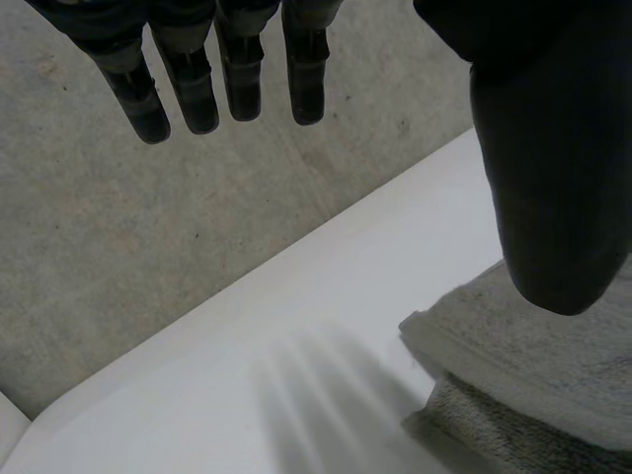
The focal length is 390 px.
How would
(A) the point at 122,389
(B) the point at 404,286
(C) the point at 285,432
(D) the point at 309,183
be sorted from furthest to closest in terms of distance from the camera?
1. (D) the point at 309,183
2. (A) the point at 122,389
3. (B) the point at 404,286
4. (C) the point at 285,432

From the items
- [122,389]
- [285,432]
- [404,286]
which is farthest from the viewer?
[122,389]

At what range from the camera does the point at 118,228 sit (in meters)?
0.595

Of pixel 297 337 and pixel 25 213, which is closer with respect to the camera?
pixel 297 337

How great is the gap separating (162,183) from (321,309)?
1.153 ft

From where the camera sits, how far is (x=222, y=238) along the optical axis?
0.649m

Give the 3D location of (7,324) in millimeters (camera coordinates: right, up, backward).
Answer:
(-458, -125, -568)

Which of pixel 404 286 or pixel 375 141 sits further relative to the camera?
pixel 375 141

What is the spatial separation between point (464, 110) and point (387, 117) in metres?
0.172

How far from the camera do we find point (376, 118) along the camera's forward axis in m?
0.705

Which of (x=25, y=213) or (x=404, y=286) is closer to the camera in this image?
(x=404, y=286)

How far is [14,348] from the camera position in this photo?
576 millimetres

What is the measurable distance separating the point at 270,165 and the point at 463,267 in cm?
40.1

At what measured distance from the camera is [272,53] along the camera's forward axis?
0.629 metres

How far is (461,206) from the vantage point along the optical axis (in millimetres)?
459

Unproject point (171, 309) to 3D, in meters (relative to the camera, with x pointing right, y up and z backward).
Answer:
(-0.241, -0.115, -0.639)

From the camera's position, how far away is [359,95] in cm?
68.8

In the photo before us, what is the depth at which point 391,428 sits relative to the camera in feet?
0.788

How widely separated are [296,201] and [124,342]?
36.5 cm

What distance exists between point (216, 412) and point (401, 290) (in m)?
0.202

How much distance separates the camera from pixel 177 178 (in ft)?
2.008

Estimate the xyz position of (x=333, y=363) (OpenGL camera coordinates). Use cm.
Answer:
(1.4, -10.4, -32.4)

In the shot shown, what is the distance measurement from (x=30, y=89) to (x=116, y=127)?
4.52 inches
